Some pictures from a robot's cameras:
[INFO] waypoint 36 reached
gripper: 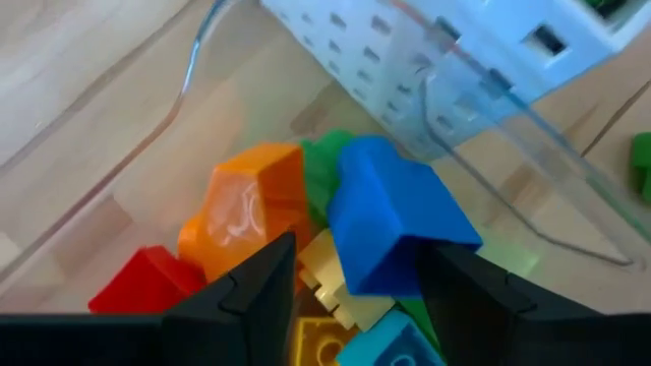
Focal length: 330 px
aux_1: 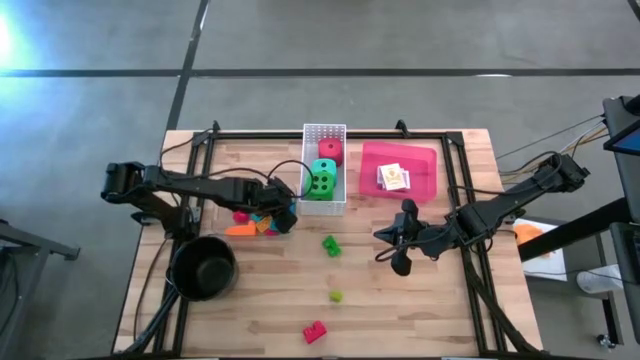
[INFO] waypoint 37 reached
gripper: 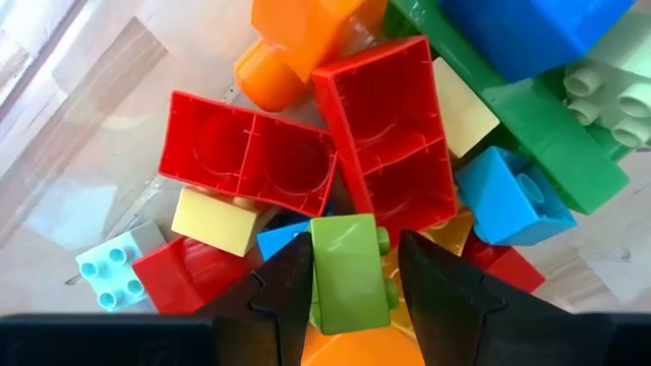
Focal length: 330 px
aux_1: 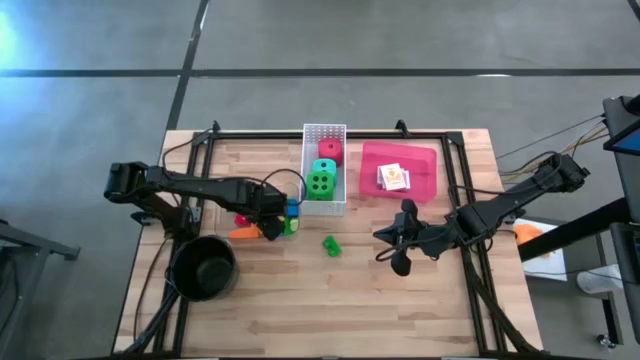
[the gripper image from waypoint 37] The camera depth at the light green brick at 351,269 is 9.5 cm.
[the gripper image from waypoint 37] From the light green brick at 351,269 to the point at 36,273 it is 19.3 cm.
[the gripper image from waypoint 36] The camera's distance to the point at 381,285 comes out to 10.4 cm.
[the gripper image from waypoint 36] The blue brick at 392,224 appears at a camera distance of 9.4 cm.
